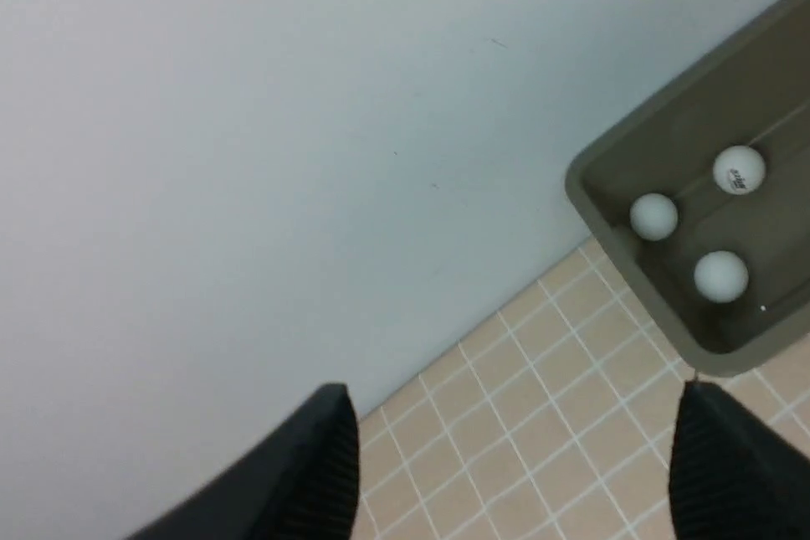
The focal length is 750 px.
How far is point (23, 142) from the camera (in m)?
0.42
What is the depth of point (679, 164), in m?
0.65
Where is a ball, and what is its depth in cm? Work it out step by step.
Pixel: (719, 269)
Opposite edges: (694, 276), (747, 276)
Span in the image = 747 − 694 = 53 px
True span ≈ 3.9 cm
Depth = focal length × true span / span in the image = 750 × 3.9 / 53 = 55.2 cm
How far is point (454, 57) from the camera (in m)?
0.51
